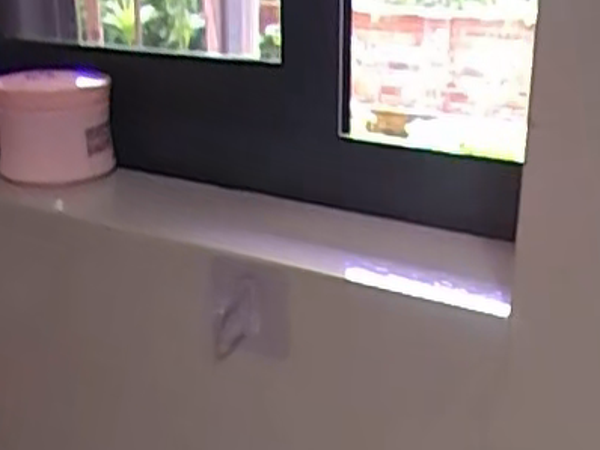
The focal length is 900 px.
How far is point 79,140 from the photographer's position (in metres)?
0.762

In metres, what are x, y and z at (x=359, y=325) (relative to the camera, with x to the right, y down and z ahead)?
(0.039, 0.066, 0.587)

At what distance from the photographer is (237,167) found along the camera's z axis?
0.820 m

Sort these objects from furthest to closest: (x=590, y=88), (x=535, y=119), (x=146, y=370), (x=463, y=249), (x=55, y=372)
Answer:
(x=55, y=372) → (x=146, y=370) → (x=463, y=249) → (x=535, y=119) → (x=590, y=88)

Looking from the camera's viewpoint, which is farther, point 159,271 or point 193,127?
point 193,127

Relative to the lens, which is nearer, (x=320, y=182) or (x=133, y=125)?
(x=320, y=182)

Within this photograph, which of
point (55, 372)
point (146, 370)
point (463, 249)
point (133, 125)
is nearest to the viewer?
point (463, 249)

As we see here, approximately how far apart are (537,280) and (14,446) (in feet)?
1.701

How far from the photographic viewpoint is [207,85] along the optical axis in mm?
793

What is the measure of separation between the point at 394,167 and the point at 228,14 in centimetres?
231.5

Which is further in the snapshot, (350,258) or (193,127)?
(193,127)

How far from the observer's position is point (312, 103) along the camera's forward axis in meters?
0.720

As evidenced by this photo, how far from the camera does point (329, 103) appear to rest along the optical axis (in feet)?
2.330

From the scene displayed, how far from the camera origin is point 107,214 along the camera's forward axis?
712 mm

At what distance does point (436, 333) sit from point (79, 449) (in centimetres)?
40.5

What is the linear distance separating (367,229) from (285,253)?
0.108 meters

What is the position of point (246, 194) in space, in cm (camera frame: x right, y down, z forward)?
(-4.5, -2.5, 75.6)

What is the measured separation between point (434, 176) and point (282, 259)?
0.134m

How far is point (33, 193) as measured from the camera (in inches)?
30.56

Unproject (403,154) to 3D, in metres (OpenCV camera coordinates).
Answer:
(0.076, -0.052, 0.667)

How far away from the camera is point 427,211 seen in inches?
26.15

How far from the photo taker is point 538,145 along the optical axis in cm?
51.1

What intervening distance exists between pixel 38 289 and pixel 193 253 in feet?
0.709
